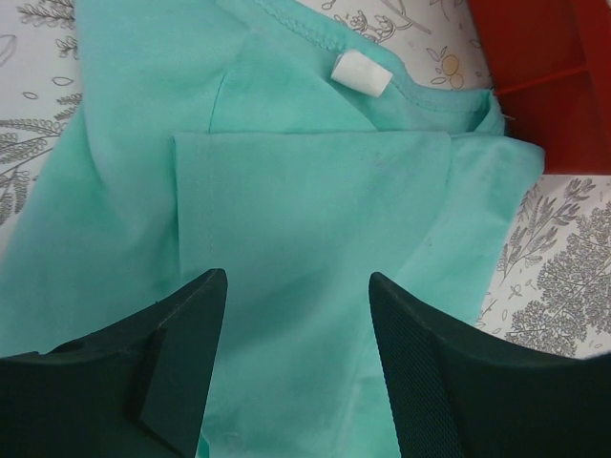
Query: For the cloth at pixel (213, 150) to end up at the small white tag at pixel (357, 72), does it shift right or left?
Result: Right
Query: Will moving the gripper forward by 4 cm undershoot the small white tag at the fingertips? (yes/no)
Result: Yes
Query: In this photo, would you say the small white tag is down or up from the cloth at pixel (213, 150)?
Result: Up
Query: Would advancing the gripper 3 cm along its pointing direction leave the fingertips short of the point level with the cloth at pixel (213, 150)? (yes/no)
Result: Yes
